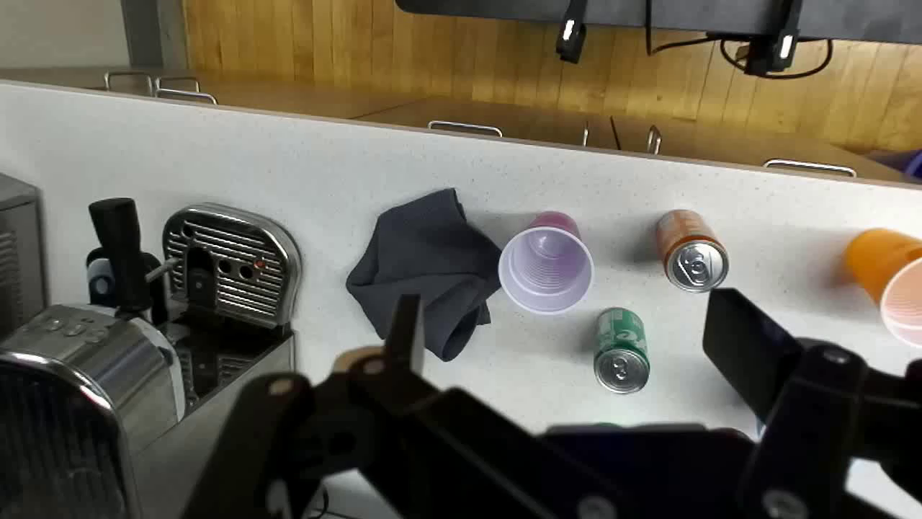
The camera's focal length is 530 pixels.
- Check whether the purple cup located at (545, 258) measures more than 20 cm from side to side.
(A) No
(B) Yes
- A
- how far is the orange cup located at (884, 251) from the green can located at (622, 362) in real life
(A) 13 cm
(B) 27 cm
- B
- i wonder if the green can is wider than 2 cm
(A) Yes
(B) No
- A
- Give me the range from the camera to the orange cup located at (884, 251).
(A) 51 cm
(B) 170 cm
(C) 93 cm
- A
